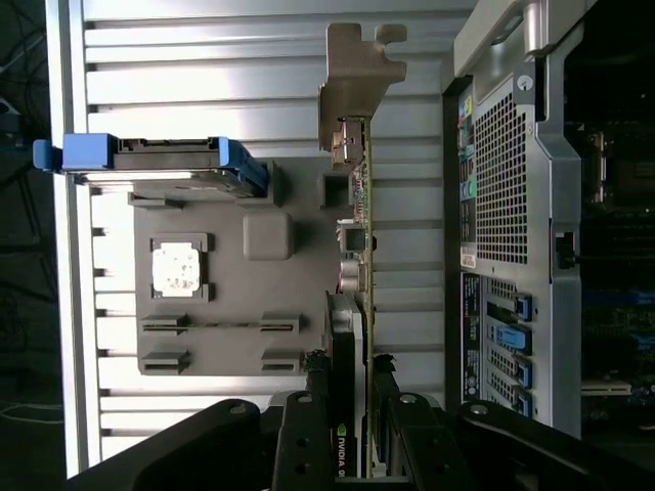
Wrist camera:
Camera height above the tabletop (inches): 15
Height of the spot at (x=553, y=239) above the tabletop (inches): 6
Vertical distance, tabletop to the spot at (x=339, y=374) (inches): 10
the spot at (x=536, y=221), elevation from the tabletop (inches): 5
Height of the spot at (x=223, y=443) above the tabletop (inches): 11
